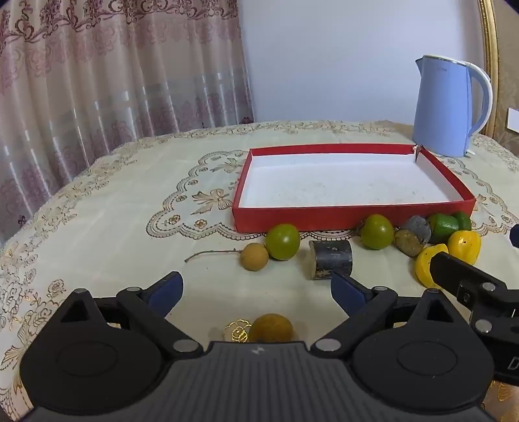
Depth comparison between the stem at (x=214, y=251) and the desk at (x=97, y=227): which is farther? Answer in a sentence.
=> The desk is further away.
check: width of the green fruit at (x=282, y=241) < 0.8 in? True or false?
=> false
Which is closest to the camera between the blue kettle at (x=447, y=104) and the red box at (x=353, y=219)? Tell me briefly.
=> Going with the red box.
